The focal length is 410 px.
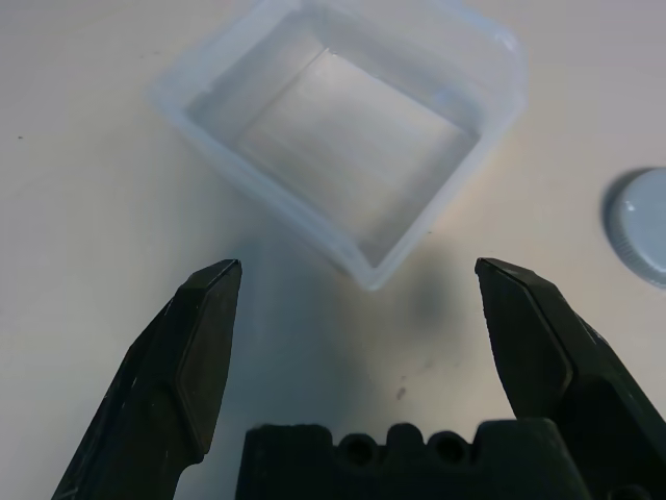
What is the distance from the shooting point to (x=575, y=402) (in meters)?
0.078

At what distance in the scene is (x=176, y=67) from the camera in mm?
206

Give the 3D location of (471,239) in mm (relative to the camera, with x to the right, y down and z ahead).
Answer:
(57, -5, 161)

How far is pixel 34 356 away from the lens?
157mm

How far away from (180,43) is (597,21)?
207 mm

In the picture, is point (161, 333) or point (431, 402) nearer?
point (161, 333)

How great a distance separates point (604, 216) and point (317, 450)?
0.156 meters

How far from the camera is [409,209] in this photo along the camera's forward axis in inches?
6.63

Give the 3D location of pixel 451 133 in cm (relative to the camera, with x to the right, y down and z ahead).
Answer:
(5.5, -5.1, 18.0)

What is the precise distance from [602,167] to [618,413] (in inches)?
5.21

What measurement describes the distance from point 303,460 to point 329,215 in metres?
0.120

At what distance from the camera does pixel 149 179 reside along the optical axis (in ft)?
0.600

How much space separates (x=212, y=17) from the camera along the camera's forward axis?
0.217 meters

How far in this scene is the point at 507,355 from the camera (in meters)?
0.103

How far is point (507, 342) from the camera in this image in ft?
0.340

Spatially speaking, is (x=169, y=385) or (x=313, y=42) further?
(x=313, y=42)

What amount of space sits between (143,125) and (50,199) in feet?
0.174

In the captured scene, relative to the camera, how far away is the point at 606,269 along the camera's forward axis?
0.154 meters

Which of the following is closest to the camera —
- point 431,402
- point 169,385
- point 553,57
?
point 169,385

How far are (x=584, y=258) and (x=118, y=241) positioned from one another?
0.614ft

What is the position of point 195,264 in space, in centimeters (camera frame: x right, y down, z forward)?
(-5.3, 0.5, 16.6)

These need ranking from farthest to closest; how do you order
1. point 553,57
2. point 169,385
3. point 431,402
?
point 553,57, point 431,402, point 169,385

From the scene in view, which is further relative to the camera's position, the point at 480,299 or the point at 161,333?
the point at 480,299
